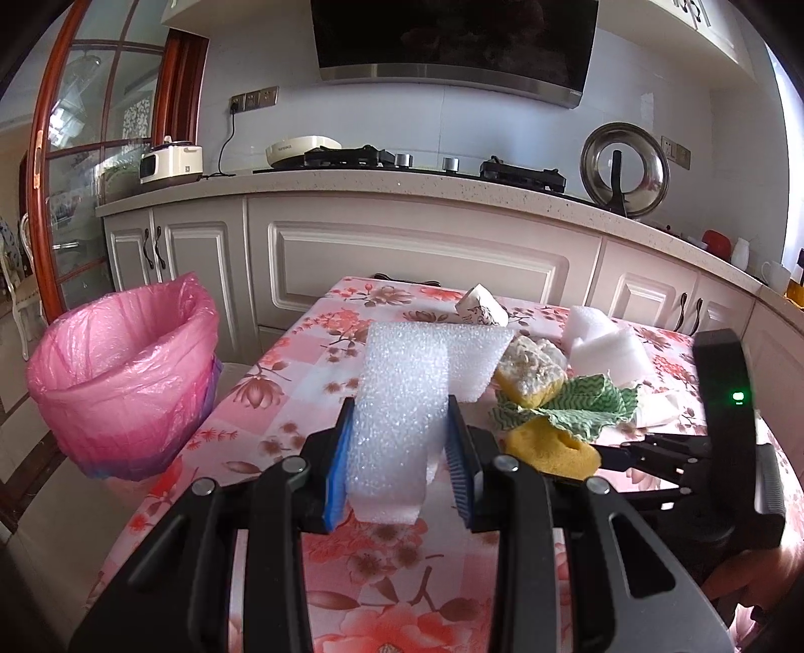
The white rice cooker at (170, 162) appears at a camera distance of 77.7 cm.
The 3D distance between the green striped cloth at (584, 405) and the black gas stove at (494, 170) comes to 61.9 cm.
